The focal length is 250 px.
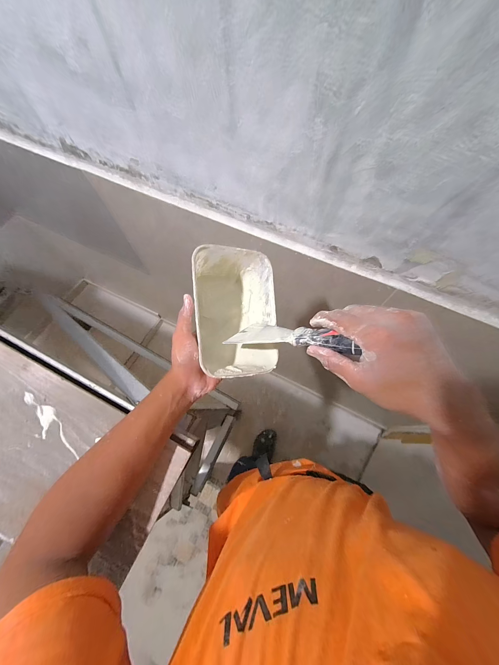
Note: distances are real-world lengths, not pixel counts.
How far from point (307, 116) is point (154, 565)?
1715 millimetres

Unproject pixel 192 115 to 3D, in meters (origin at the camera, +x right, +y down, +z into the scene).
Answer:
(-0.091, -0.346, 0.390)

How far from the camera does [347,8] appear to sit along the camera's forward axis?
23.2 centimetres

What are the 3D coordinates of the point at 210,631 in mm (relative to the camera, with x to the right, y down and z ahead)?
(-31, 237, 194)

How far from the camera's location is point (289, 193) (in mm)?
426

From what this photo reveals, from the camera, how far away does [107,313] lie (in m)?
1.684

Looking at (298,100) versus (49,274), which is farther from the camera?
(49,274)

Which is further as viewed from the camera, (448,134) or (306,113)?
(306,113)

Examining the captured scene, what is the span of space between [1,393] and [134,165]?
20.11 inches

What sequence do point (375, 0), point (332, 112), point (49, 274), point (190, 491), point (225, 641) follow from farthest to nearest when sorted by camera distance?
1. point (49, 274)
2. point (190, 491)
3. point (332, 112)
4. point (375, 0)
5. point (225, 641)

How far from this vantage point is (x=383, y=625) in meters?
0.175

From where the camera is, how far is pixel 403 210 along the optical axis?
1.182 feet

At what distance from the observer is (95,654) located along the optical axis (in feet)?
0.630

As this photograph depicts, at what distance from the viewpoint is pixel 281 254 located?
2.208ft

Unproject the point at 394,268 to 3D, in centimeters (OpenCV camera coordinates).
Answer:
(26.5, -11.6, 44.9)

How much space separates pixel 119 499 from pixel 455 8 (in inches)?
22.60

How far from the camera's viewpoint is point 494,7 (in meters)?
0.197

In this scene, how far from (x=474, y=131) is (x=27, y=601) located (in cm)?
61.3

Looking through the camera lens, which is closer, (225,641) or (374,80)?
(225,641)

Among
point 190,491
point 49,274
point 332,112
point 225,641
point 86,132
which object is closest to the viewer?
point 225,641

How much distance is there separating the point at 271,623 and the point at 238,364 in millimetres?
251

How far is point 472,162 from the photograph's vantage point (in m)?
0.280

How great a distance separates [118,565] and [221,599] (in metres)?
0.189
